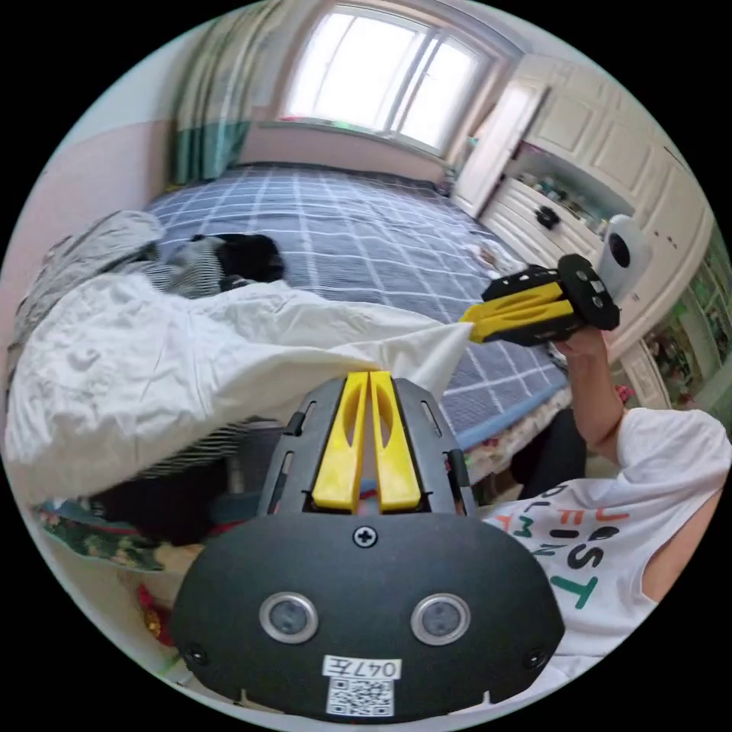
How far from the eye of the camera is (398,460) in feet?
0.241

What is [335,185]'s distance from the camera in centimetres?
98.3

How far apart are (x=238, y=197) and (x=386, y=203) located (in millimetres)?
784

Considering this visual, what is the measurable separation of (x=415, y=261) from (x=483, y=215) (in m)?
1.257

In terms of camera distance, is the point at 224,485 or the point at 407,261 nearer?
the point at 224,485

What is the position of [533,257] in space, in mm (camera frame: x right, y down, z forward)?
(1121, -765, 1070)

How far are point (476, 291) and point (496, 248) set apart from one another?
0.408m

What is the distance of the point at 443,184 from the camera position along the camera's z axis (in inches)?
56.28

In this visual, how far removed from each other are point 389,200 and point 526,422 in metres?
1.349

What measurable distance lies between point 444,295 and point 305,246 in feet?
1.463

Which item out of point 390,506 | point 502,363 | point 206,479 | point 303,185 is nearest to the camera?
point 390,506

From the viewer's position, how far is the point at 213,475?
204 millimetres

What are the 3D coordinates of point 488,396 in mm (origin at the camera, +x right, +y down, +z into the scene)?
(277, 59, 446)

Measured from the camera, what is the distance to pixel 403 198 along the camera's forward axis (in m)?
1.189

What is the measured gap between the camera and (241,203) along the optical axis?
0.616 m

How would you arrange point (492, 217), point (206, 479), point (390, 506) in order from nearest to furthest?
point (390, 506), point (206, 479), point (492, 217)

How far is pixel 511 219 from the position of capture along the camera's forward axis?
1.098 meters

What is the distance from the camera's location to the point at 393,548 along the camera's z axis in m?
0.043

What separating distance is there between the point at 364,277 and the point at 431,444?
53.9 centimetres

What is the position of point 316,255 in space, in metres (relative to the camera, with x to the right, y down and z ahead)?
(-0.142, -0.314, 0.525)

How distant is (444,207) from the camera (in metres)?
1.336

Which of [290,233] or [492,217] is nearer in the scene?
[290,233]

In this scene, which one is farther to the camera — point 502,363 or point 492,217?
point 492,217
